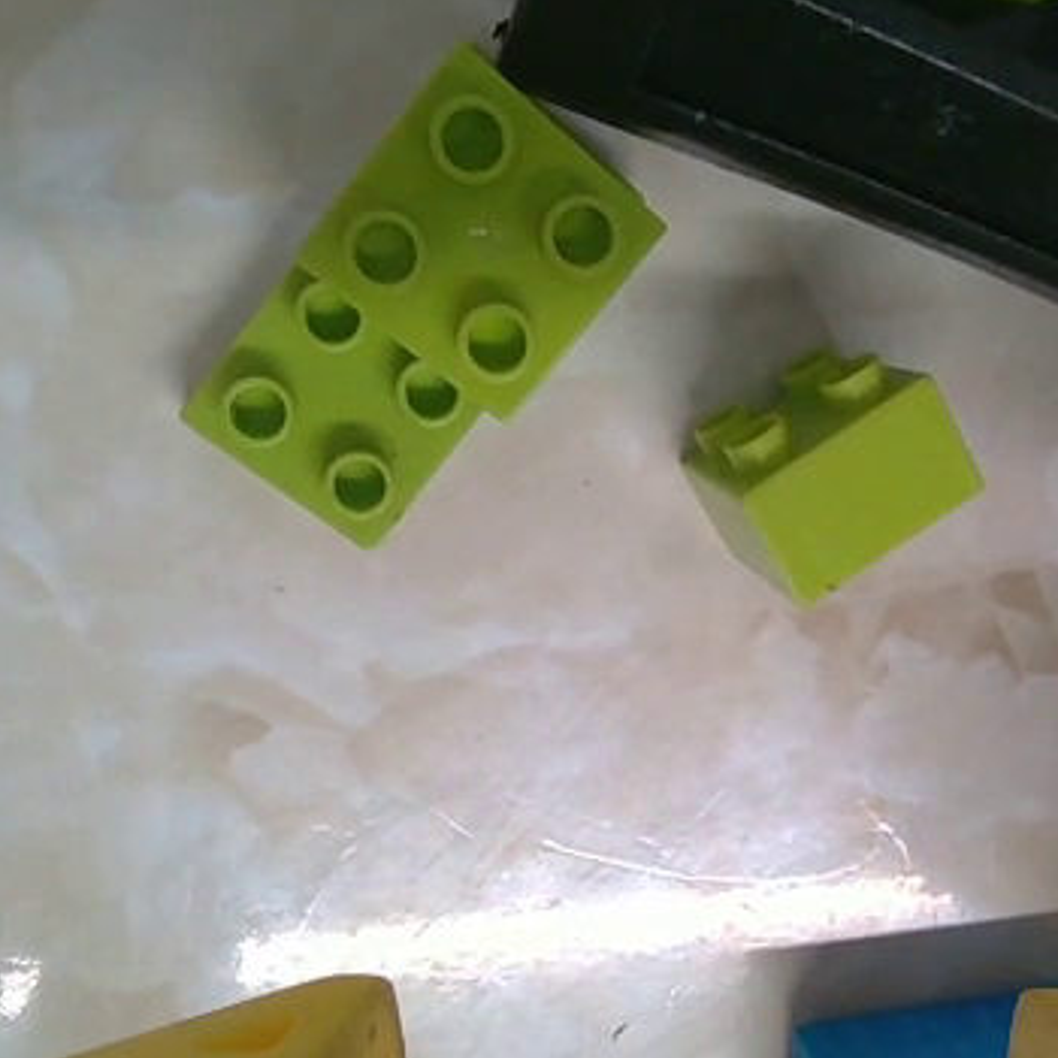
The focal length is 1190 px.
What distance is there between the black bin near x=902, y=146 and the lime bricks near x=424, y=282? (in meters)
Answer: 0.060
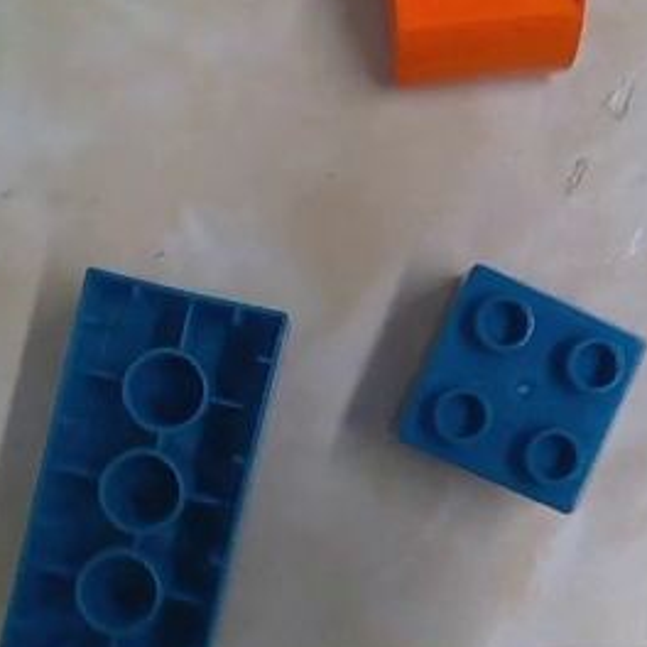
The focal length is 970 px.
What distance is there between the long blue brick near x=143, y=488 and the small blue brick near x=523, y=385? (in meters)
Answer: 0.063
